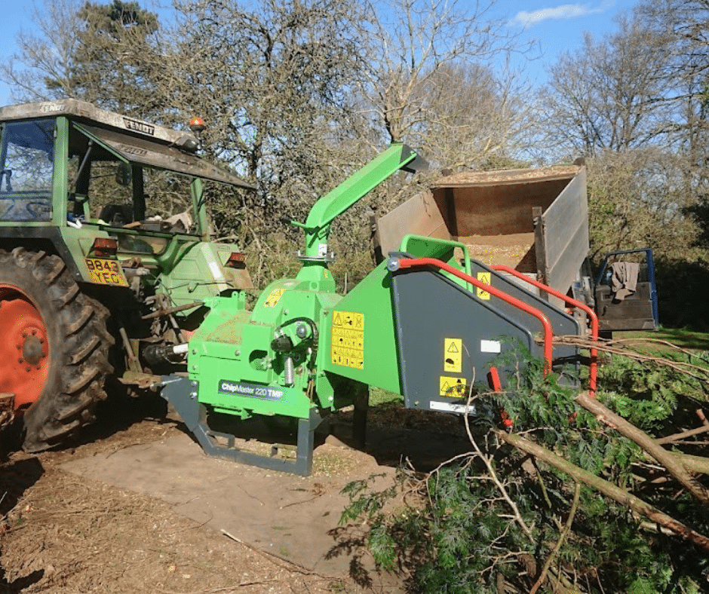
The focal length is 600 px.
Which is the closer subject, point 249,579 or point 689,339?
point 249,579

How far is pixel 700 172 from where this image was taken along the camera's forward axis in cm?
1619

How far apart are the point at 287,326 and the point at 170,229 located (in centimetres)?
194

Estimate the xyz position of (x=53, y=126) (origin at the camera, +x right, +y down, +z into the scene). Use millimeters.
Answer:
(-2141, -1214, 4297)

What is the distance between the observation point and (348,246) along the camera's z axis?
33.7 ft

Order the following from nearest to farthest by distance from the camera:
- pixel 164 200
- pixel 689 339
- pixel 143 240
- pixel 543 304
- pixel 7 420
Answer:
pixel 7 420 → pixel 543 304 → pixel 143 240 → pixel 164 200 → pixel 689 339

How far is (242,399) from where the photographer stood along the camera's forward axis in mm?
4062

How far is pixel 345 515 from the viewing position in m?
2.65

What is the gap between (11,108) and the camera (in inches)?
174

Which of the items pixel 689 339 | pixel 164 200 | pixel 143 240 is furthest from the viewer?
pixel 689 339

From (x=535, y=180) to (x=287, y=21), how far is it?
228 inches

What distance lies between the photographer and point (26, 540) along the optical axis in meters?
2.93

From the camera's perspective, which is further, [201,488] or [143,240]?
[143,240]

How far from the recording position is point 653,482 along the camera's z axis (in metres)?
2.54

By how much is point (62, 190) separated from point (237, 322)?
1548mm

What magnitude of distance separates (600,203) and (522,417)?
13.0 metres

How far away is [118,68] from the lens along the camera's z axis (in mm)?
10711

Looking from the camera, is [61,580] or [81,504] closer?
[61,580]

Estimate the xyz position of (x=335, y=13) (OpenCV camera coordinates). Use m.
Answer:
(-0.32, -4.65, 9.92)

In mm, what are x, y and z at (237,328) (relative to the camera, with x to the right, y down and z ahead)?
(-789, 212, 4094)

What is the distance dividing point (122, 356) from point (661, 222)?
48.4 feet

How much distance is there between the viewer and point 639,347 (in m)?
3.33

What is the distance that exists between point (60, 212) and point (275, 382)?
6.29 ft
